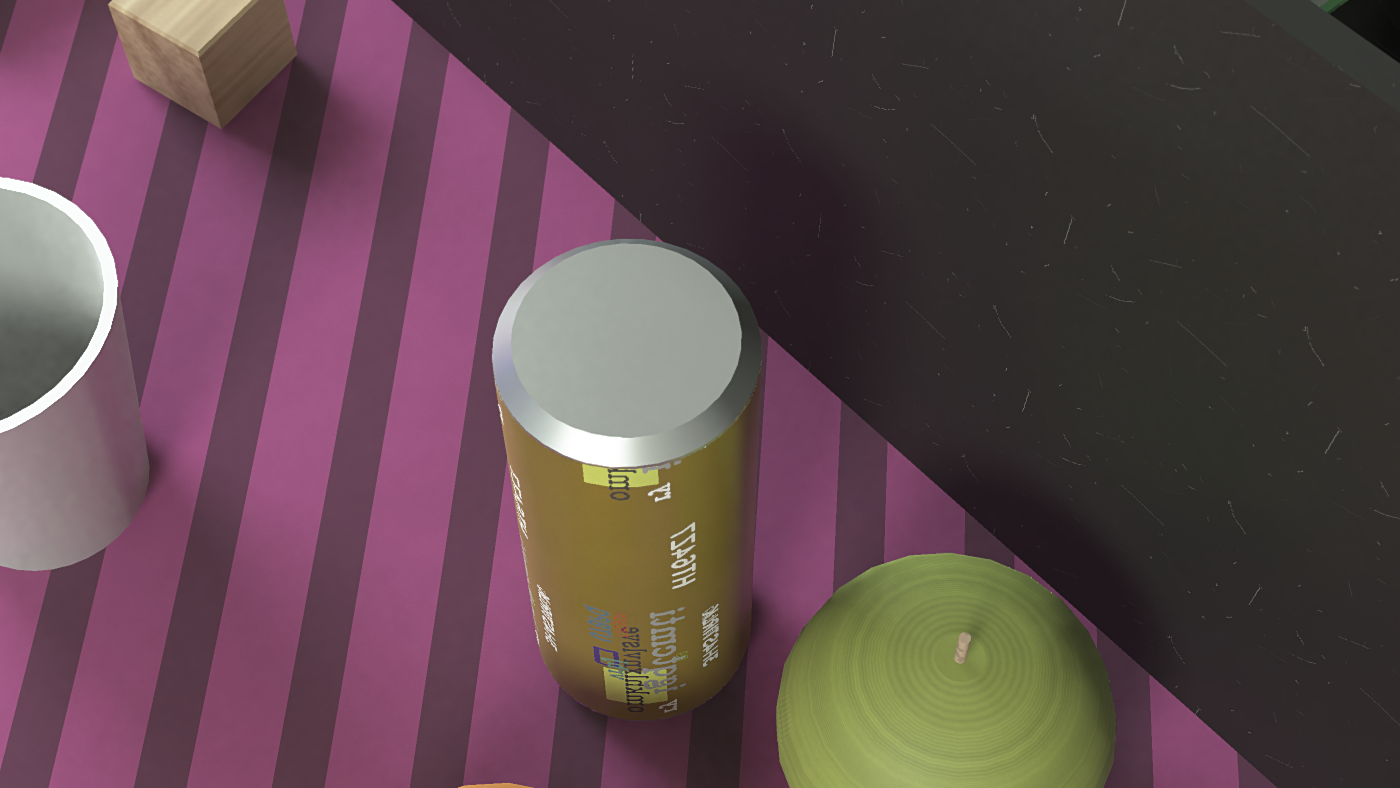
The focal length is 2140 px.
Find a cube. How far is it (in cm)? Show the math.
Pixel: (205, 50)
Opposite edges: (129, 64), (286, 64)
Size in pixels = 286 - 129 = 157 px
True size ~ 4.4 cm
Distance = focal length * true size / size in pixels = 2140 * 4.4 / 157 = 60.0 cm
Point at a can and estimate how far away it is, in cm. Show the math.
Pixel: (634, 470)
Opposite edges: (511, 480), (756, 480)
Size in pixels = 756 - 511 = 245 px
True size ~ 5.1 cm
Distance = focal length * true size / size in pixels = 2140 * 5.1 / 245 = 44.5 cm
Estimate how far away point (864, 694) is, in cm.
45.3
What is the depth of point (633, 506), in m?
0.421
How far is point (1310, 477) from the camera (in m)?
0.418
